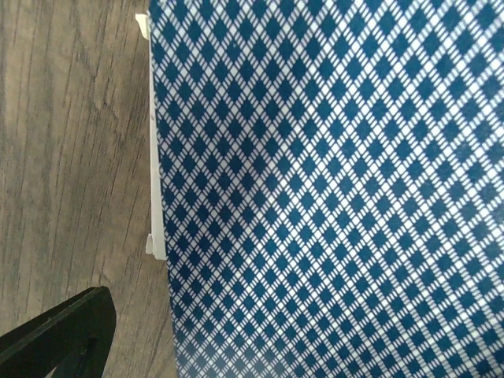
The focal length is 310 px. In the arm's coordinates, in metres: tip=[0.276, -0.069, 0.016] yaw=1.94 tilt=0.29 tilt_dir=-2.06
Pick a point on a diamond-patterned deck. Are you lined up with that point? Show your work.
Diamond-patterned deck: pixel (315, 189)
Going straight down, the gripper lands at: (257, 304)
Offset right in the image ≈ 0.017 m
Offset up in the image ≈ 0.043 m
Image right, in the arm's axes = (cos(yaw), sin(yaw)) = (cos(1.94), sin(1.94)) = (-0.361, 0.933)
Image up, in the arm's axes = (-sin(yaw), cos(yaw)) = (-0.933, -0.361)
Move = offset right × image right + offset up × image up = 0.017 × (-0.361, 0.933) + 0.043 × (-0.933, -0.361) = (-0.046, 0.000) m
Target = tip + move = (0.276, -0.069) + (-0.046, 0.000) = (0.230, -0.069) m
Distance to move = √((-0.046)² + 0.000²) = 0.046 m
Lined up (within 0.02 m)? 0.046 ≥ 0.02, so no
